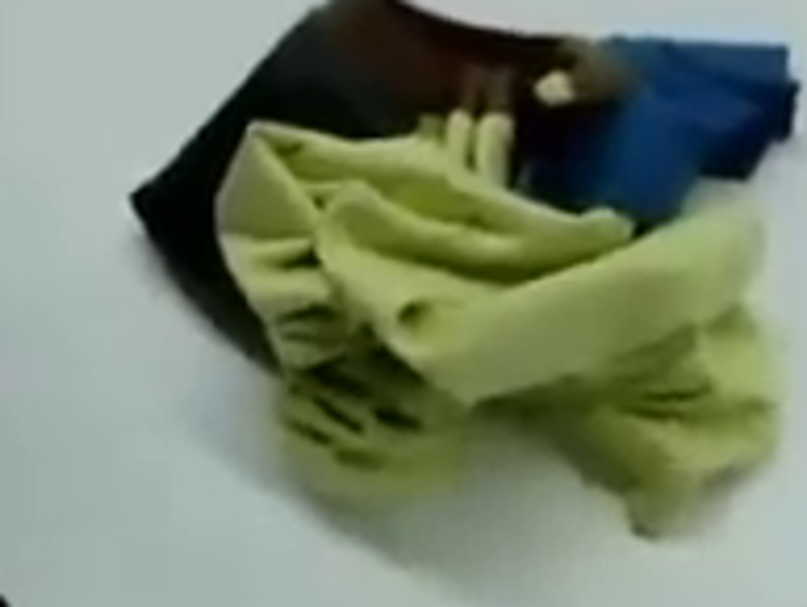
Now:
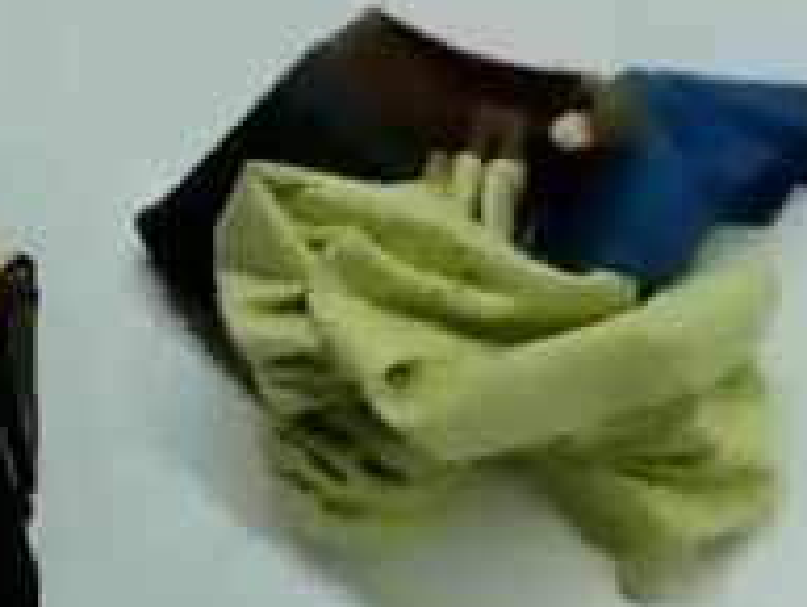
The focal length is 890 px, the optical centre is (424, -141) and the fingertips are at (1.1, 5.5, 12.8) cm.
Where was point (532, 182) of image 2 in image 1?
[521, 134]
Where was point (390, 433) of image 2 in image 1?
[407, 374]
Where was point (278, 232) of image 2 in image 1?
[283, 190]
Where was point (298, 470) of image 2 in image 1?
[312, 423]
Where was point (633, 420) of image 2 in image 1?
[635, 358]
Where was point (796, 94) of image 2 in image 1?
[768, 55]
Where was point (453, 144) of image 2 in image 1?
[444, 104]
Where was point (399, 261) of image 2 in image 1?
[403, 210]
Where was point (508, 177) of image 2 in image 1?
[498, 131]
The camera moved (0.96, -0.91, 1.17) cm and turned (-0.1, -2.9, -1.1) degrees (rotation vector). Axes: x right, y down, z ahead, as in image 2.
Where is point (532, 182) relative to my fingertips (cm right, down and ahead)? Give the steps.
Match in image 1: (521, 134)
Lens distortion: too large to triangulate
Depth by eye ≈ 23.0 cm
Right of the camera ≈ 2.9 cm
Down from the camera ≈ 8.8 cm
From the fingertips = (right, down, depth) - fingertips = (2.9, 8.8, 23.0) - (1.1, 5.5, 12.8) = (1.8, 3.3, 10.2) cm
Is that point where the fingertips would close? no
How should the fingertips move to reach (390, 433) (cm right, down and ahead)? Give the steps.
Match in image 1: (407, 374)
Lens distortion: too large to triangulate
Depth by eye ≈ 17.8 cm
Right of the camera ≈ -0.8 cm
Down from the camera ≈ 13.5 cm
From the fingertips = (right, down, depth) - fingertips = (-0.8, 13.5, 17.8) - (1.1, 5.5, 12.8) = (-1.9, 8.0, 5.0) cm
Is that point where the fingertips would close? no
